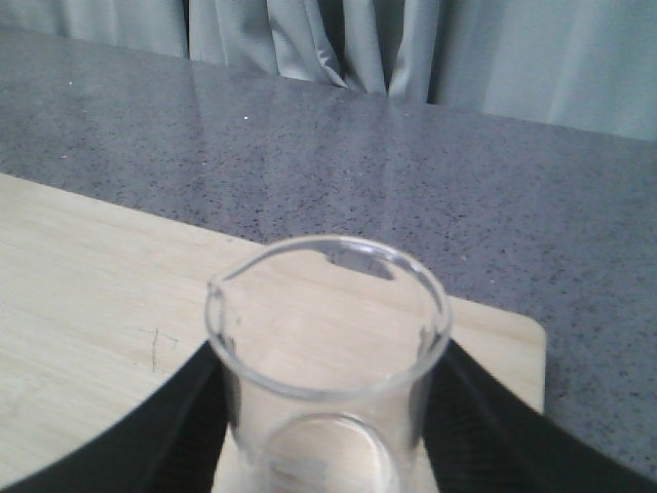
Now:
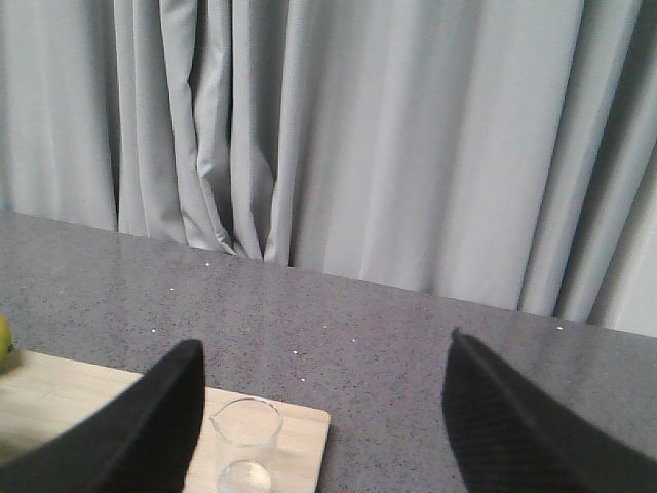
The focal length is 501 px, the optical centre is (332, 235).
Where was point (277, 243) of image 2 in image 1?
[411, 67]
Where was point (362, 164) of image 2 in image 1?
out of view
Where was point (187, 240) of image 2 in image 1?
[278, 68]
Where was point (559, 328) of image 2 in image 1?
out of view
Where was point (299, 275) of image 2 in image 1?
[444, 114]
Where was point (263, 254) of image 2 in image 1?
[388, 86]
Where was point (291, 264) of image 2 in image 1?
[431, 101]
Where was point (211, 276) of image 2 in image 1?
[308, 108]
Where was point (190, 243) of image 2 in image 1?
[282, 73]
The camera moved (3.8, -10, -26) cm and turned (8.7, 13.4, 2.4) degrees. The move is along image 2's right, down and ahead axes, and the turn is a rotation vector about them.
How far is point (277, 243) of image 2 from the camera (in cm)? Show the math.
Same point in image 1: (411, 67)
Lens distortion: small
Without the rotation = (411, 67) rotated by (-8.7, -13.4, -2.4) degrees = (287, 149)
Parallax in y = 149 − 243 = -94 px
Pixels from centre = 149 − 235 = -86 px
Depth = (focal length × move down − pixels from centre × move ahead) / parallax = (501 × (-10) − (-86) × (-26)) / (-94) = (-5010 − 2236) / (-94) = -7246 / (-94) = 77.1 cm
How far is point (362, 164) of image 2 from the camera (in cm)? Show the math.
Same point in image 1: out of view, so can't triangulate
Depth by eye ≈ 71.3 cm
